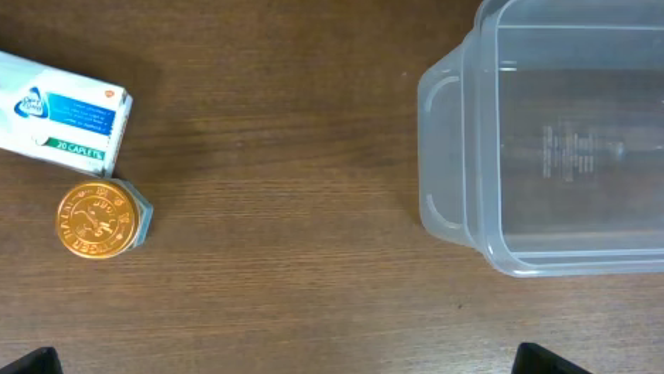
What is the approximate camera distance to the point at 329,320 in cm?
29.4

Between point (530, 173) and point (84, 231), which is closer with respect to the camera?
point (84, 231)

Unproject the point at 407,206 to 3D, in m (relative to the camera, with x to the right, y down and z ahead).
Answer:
(0.049, 0.013, 0.309)

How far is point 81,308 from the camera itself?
26.1 centimetres

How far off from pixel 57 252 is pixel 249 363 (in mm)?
135

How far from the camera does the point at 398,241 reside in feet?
1.01

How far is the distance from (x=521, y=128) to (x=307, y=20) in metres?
0.16

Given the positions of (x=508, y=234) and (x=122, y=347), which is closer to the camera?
(x=122, y=347)

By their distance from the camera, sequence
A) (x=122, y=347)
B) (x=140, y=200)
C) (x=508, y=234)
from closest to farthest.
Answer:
1. (x=140, y=200)
2. (x=122, y=347)
3. (x=508, y=234)

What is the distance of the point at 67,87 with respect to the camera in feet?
0.77

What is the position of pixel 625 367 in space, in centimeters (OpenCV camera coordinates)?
(20.9, 13.0, 34.1)

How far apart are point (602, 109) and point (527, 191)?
8.2 centimetres

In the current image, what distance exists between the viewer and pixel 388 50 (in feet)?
1.02

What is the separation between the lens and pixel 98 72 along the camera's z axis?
269 mm

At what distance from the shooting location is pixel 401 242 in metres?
0.31

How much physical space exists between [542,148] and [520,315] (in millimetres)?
116

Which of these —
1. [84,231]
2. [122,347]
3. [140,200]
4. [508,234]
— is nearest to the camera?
[84,231]

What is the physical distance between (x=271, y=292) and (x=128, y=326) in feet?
0.29

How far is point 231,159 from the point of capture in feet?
0.93

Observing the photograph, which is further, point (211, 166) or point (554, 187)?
point (554, 187)

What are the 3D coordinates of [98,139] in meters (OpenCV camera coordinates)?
(-0.127, -0.026, 0.240)

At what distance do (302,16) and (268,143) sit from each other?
0.279ft

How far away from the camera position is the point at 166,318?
272mm
